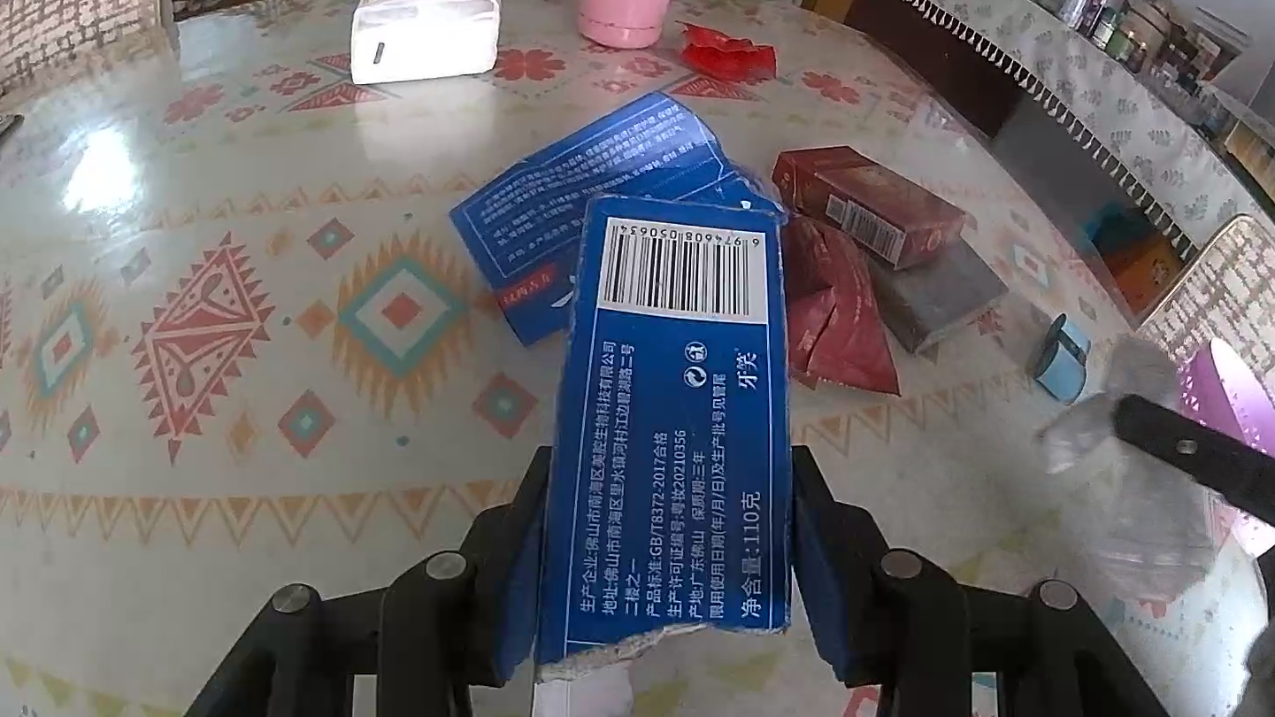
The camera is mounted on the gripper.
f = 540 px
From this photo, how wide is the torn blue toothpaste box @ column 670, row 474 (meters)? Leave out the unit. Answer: 0.045
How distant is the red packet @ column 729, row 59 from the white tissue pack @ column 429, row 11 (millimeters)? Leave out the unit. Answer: 216
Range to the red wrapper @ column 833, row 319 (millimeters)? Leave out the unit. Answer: 191
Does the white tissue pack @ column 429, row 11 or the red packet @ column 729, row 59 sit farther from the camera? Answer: red packet
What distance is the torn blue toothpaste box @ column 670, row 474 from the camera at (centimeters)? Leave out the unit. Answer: 9.7
